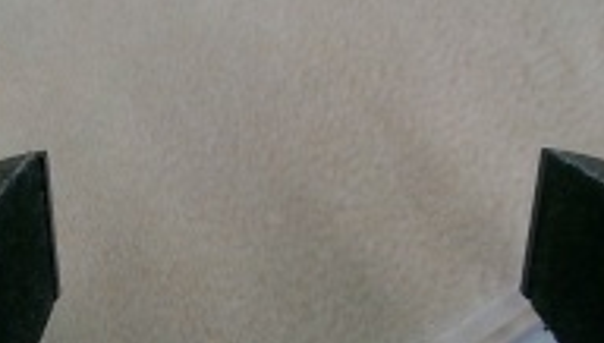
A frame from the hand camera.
Operator: Find the depth of the surface at [73, 99]. No need to be exact. Spell it out.
Robot: seventeen centimetres
Operator: Please report the distance between the lens and the surface at [360, 102]. No need to be exact. Spell it out.
Robot: eighteen centimetres
Operator: Guess how far the surface at [196, 86] is from the lens. No need to be exact. Spell it out.
Robot: seventeen centimetres
Operator: Check whether the distance from the camera to the surface at [281, 234] is below 10 centimetres.
Robot: no
Operator: i need the depth for the surface at [331, 99]
No need to be exact. Spell it out.
Robot: eighteen centimetres
Operator: From where this photo was taken, how far away is the surface at [171, 121]? No need to be exact. Spell it out.
Robot: seventeen centimetres
Operator: What depth would a depth sensor at the camera report for the surface at [294, 61]? No need to be exact. Spell it out.
Robot: eighteen centimetres
